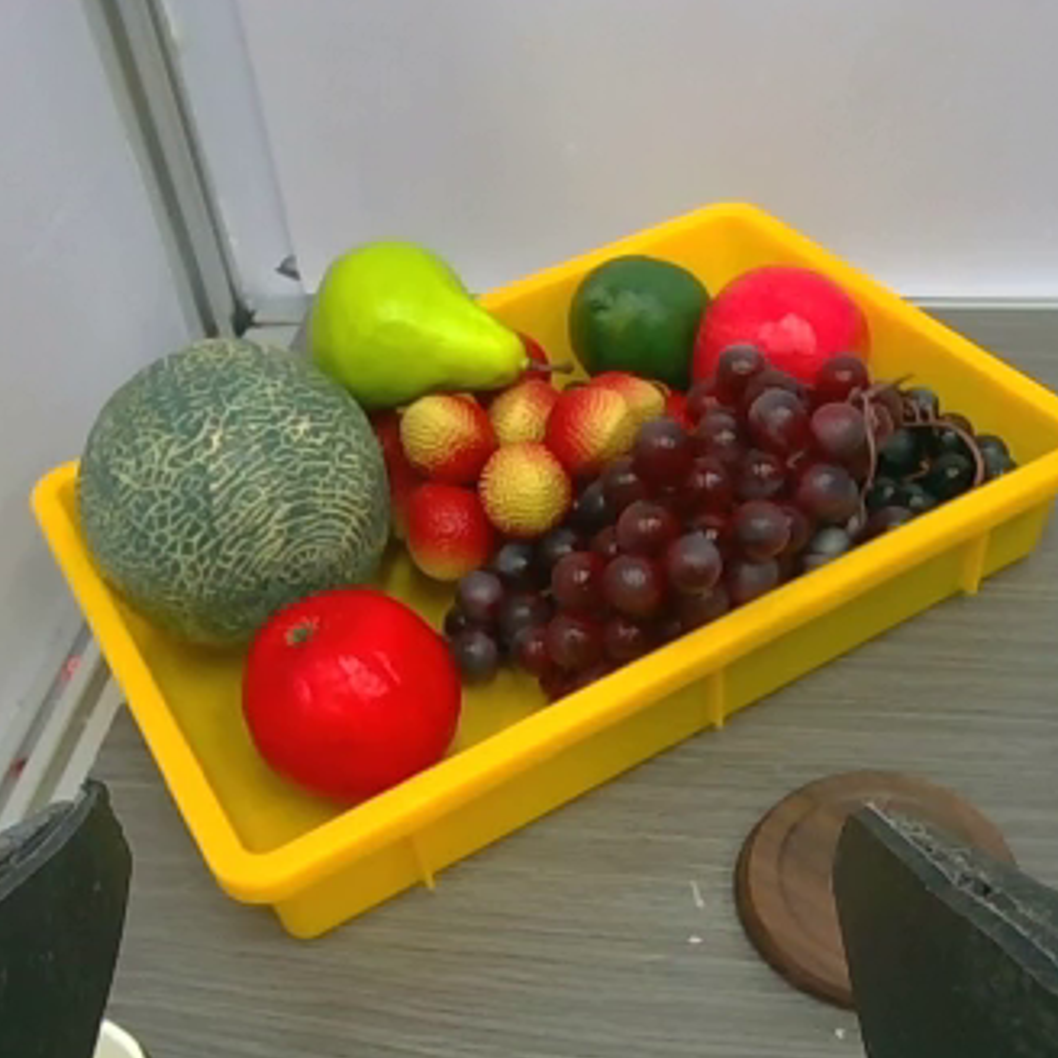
### Does the netted green melon near (230, 479) fit in 7 cm of space side to side? Format: JSON
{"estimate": false}

### the depth at the round brown coaster near (788, 856)? Report lengths in centimetres. Format: JSON
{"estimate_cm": 42.8}

### Estimate how far the round brown coaster near (788, 856) lies from the netted green melon near (230, 479) in the physical scene. Report lengths in centimetres. Format: JSON
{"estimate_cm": 23.3}

### Depth reading at the netted green melon near (230, 479)? Report lengths in centimetres. Format: JSON
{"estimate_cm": 44.7}

